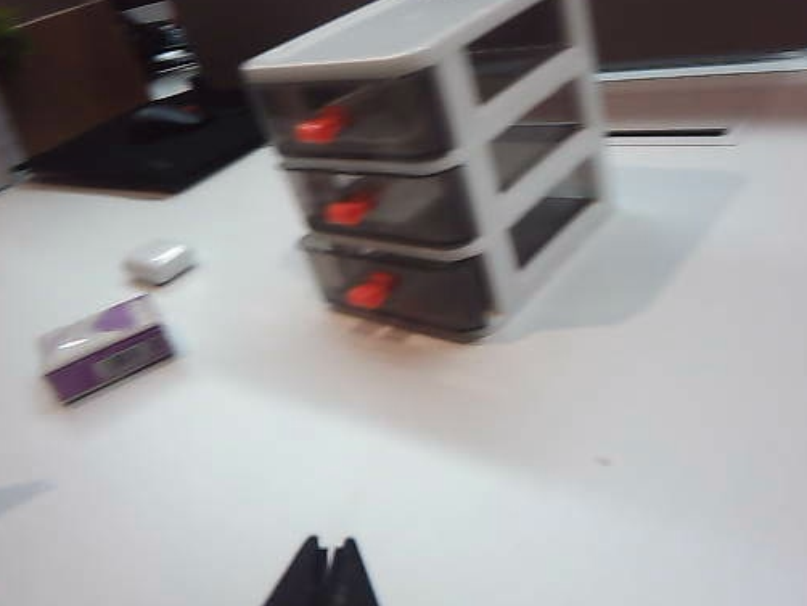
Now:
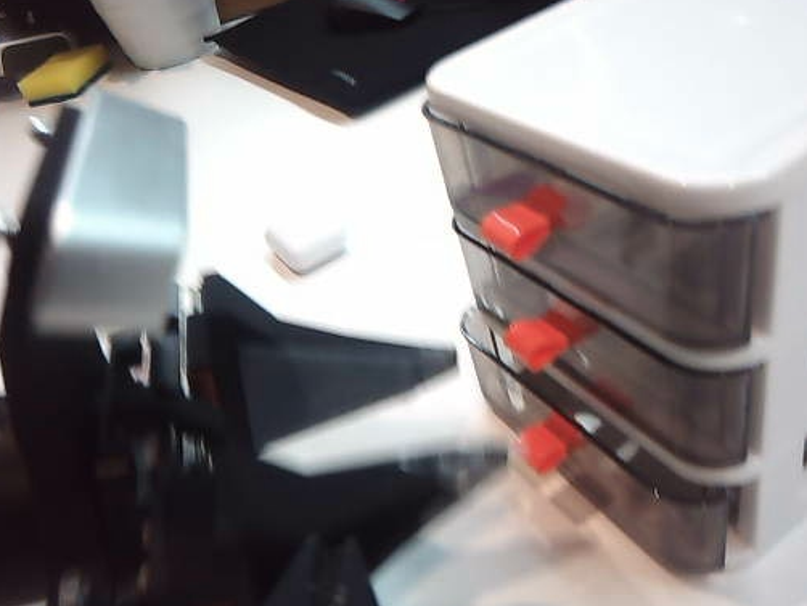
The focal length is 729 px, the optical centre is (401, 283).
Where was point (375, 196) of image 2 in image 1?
[208, 232]
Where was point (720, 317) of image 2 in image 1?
[431, 135]
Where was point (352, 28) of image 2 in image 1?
[156, 135]
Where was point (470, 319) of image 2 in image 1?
[307, 240]
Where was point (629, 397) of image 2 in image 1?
[407, 226]
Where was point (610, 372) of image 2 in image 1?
[393, 215]
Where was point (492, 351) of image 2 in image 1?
[322, 252]
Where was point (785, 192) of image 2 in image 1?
[441, 56]
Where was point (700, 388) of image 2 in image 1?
[436, 188]
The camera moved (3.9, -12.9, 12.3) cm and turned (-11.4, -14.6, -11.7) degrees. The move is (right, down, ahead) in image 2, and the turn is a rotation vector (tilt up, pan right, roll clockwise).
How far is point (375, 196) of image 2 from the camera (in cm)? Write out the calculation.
Same point in image 1: (208, 232)
Lens distortion: small
Without the rotation = (208, 232) rotated by (11.4, 14.6, 11.7) degrees = (423, 67)
Disparity in y = 67 - 196 = -129 px
Pixels from centre = 67 - 283 = -216 px
Depth = (focal length · move down - pixels from centre · move ahead) / disparity = (729 · (-12.9) - (-216) · 12.3) / (-129) = (-9404.1 - (-2656.8)) / (-129) = -6747.3 / (-129) = 52.3 cm
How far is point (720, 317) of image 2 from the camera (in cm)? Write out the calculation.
Same point in image 1: (431, 135)
Lens distortion: small
Without the rotation = (431, 135) rotated by (11.4, 14.6, 11.7) degrees = (681, -6)
Disparity in y = -6 - 317 = -323 px
Pixels from centre = -6 - 283 = -289 px
Depth = (focal length · move down - pixels from centre · move ahead) / disparity = (729 · (-12.9) - (-289) · 12.3) / (-323) = (-9404.1 - (-3554.7)) / (-323) = -5849.4 / (-323) = 18.1 cm
